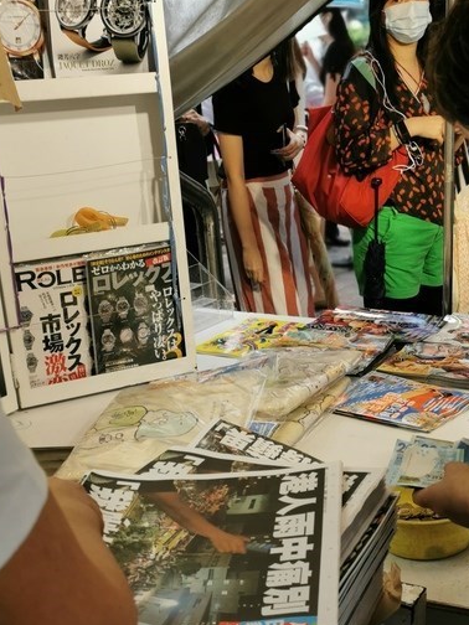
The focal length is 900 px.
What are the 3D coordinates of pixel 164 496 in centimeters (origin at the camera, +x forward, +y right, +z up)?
(105, -8, -22)

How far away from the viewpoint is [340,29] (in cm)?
579

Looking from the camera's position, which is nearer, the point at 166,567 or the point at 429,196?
the point at 166,567

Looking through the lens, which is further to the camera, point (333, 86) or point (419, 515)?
point (333, 86)

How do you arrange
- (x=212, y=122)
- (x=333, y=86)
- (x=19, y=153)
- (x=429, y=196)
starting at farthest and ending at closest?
(x=333, y=86) > (x=212, y=122) > (x=429, y=196) > (x=19, y=153)

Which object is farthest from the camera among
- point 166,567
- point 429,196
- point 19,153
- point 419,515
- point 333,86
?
point 333,86

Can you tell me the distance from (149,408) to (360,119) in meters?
1.27

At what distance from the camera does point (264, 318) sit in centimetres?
235

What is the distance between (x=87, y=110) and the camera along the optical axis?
1790mm

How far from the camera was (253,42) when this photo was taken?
80.9 inches

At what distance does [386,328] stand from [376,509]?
1.15 meters

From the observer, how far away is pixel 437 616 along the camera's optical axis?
150 cm

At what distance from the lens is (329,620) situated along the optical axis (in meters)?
0.81

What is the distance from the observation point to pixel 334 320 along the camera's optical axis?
225 cm

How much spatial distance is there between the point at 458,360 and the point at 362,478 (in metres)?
0.94

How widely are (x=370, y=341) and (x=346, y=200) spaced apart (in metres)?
0.65

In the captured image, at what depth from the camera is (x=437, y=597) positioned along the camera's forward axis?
1.21 metres

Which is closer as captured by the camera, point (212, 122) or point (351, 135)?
point (351, 135)

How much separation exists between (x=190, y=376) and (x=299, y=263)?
1.30m

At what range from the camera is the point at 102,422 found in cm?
165

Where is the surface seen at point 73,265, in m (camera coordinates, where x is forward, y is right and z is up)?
(1.79, -0.31, 0.09)

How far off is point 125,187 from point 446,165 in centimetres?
84

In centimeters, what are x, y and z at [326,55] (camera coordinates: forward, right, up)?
(614, 63, 172)
